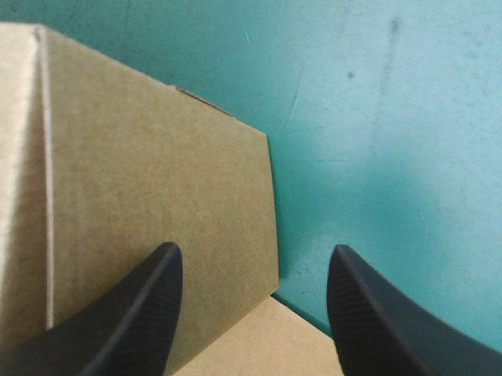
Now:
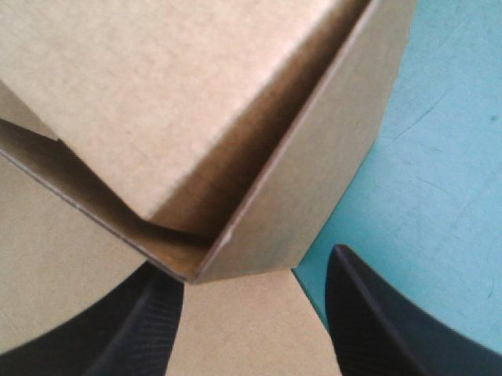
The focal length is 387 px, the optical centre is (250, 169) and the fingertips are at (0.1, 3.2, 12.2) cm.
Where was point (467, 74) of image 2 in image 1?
[311, 47]
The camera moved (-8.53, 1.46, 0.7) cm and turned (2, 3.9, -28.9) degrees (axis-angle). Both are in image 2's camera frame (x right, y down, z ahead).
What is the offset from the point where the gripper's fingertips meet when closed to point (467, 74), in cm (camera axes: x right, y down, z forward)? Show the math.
Match in image 1: (311, 47)
Lens distortion: small
Corrected for the turn = (311, 47) rotated by (-2, -3.9, 28.9) degrees = (332, 100)
Shift in x = 332 - 467 = -135 px
Pixels from centre = 332 - 250 = 82 px
Depth = (focal length * move right - pixels from centre * move ahead) / shift = (387 * (-8.53) - 82 * 0.7) / (-135) = (-3301.11 - 57.4) / (-135) = -3358.51 / (-135) = 24.9 cm
Right of the camera ≈ 13.8 cm
Down from the camera ≈ -6.1 cm
Offset = (right, down, depth) - fingertips = (13.8, -6.1, 24.9) - (0.1, 3.2, 12.2) = (13.7, -9.3, 12.7) cm
If I closed now, would that point be between the fingertips? no
